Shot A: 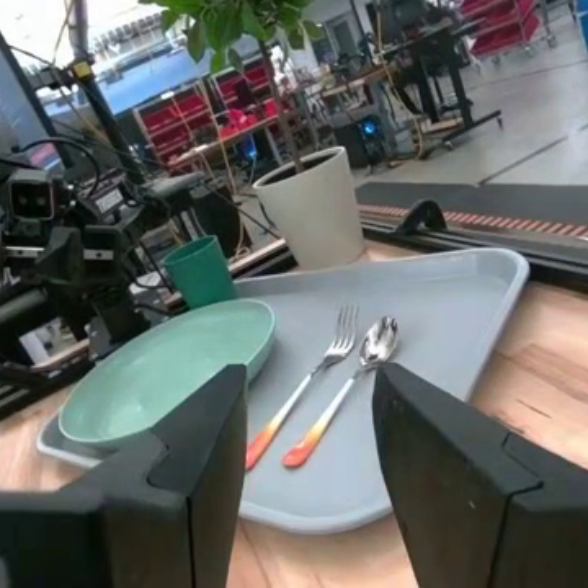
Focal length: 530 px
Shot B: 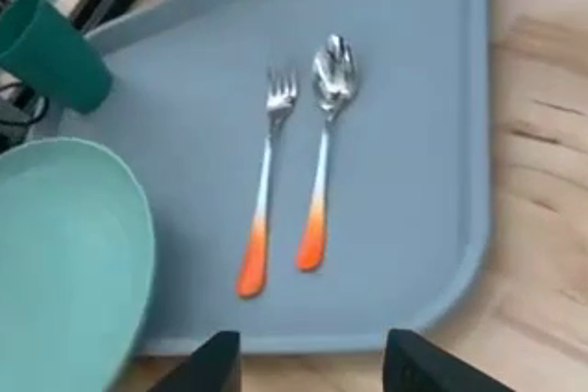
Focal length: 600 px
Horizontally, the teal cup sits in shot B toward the left.
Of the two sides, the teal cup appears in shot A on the left.
